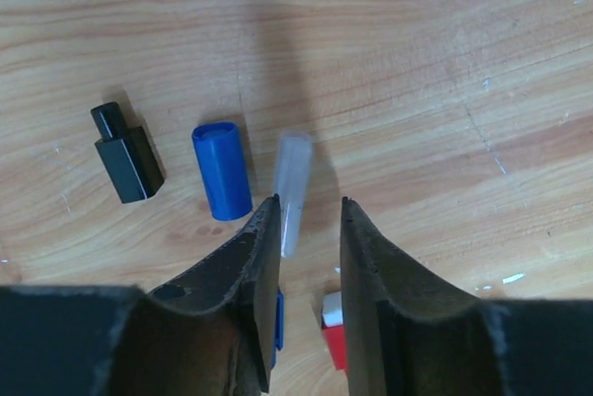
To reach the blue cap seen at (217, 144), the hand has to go left.
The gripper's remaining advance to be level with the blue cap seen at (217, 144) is 0.4 in.
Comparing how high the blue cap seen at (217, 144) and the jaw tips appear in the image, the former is higher.
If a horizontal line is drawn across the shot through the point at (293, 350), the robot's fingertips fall above it.
